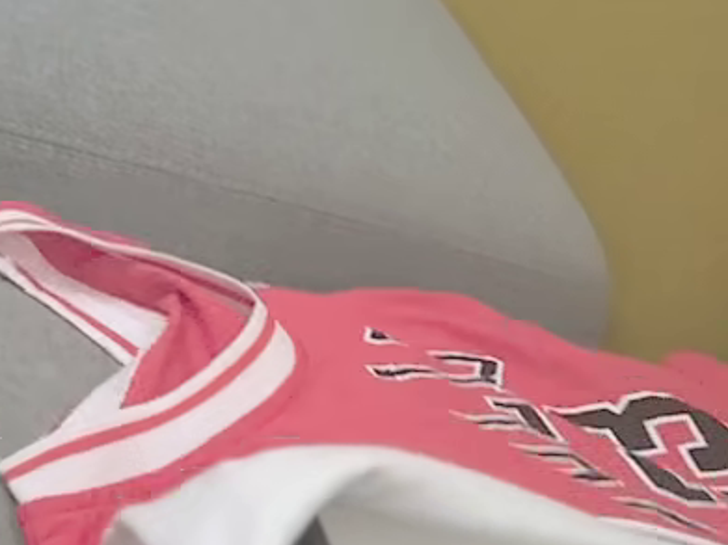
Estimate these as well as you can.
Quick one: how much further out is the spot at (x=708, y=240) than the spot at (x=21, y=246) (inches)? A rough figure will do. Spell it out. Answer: fourteen inches
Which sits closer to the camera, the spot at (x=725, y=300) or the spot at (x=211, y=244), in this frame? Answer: the spot at (x=211, y=244)
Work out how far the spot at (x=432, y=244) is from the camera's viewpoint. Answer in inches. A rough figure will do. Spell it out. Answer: twenty-one inches
